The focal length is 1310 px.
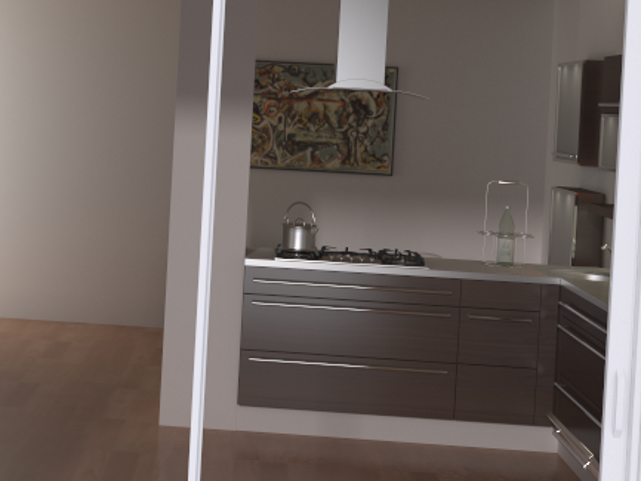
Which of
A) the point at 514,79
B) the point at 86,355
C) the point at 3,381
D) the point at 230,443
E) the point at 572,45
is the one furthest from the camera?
the point at 514,79

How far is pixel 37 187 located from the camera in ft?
31.8

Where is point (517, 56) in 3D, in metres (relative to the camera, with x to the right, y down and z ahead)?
(1.43, -1.35, 9.76)

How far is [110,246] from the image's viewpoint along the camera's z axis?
975 centimetres

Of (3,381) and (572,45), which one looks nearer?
(3,381)

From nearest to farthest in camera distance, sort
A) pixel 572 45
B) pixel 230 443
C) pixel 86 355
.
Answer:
pixel 230 443, pixel 86 355, pixel 572 45

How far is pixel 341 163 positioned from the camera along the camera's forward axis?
32.0 ft

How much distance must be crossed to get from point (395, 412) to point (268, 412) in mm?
650

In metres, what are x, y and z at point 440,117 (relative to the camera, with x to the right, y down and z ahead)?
(0.87, -0.91, 9.78)

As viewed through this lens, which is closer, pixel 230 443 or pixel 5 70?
pixel 230 443

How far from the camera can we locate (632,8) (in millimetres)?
3428

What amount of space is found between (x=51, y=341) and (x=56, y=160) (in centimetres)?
146

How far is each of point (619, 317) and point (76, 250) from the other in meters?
6.74

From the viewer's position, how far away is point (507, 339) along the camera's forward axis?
6.89m

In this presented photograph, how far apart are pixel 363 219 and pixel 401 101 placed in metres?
0.92

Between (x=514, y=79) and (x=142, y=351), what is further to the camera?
(x=514, y=79)

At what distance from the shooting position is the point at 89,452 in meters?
6.29

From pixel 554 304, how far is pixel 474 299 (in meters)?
0.40

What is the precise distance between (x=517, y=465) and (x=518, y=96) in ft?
12.4

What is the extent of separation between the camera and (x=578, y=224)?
25.1 feet

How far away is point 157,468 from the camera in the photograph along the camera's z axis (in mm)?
6124

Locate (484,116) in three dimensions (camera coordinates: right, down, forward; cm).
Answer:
(119, -92, 979)

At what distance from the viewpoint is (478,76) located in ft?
32.0
